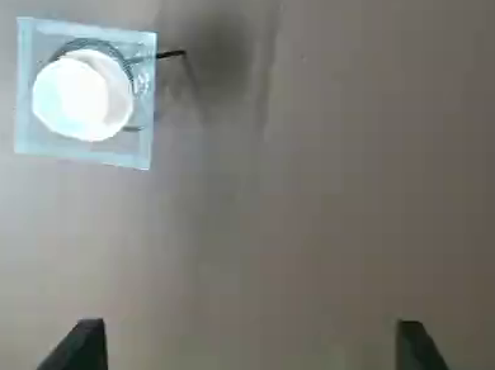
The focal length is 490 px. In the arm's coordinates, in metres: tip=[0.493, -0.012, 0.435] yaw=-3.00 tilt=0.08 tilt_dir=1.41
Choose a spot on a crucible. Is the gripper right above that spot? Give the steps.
Crucible: pixel (84, 93)
Spot straight below the gripper: (285, 128)
Offset right in the picture ≈ -0.177 m
Offset up in the picture ≈ 0.054 m
Picture right, in the arm's axes = (cos(yaw), sin(yaw)) = (cos(-3.00), sin(-3.00)) = (-0.990, -0.141)
Picture up, in the arm's axes = (-sin(yaw), cos(yaw)) = (0.141, -0.990)
Move = offset right × picture right + offset up × picture up = -0.177 × (-0.990, -0.141) + 0.054 × (0.141, -0.990) = (0.183, -0.029) m
Goal = tip + move = (0.493, -0.012) + (0.183, -0.029) = (0.676, -0.041) m
Length of the move = √(0.183² + (-0.029)²) = 0.185 m
Lined up (within 0.02 m)? 0.185 ≥ 0.02, so no
